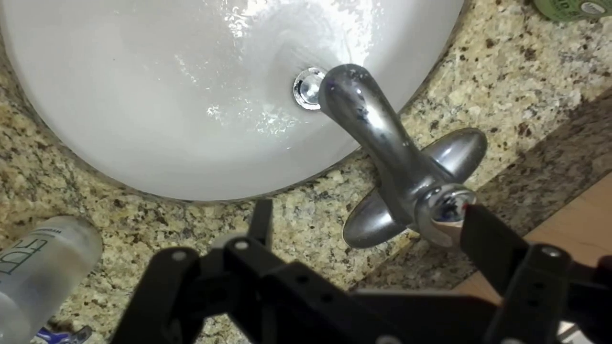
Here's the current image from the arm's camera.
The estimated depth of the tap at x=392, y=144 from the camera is 243 mm.
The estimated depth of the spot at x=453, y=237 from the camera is 241 mm.
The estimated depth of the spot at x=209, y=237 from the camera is 329 mm.
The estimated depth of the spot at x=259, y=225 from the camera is 131 mm.
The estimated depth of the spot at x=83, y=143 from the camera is 311 mm.
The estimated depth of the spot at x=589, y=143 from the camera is 288 mm.
